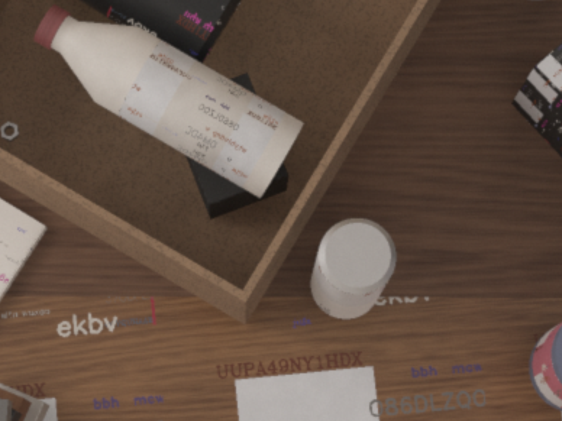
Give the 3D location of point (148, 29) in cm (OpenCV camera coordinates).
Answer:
(-9.7, -13.2, 112.7)

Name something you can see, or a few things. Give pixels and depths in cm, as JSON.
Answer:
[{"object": "bottle", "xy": [174, 97], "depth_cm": 107.8}]

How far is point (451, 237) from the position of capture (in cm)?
119.4

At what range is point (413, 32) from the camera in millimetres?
1150

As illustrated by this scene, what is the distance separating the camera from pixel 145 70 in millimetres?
1077

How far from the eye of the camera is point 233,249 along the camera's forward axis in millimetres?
1185

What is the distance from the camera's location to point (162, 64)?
1.08 m

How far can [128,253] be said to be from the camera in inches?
46.27

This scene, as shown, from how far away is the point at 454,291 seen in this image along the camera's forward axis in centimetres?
118.5

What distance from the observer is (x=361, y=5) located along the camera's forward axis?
1.23 meters
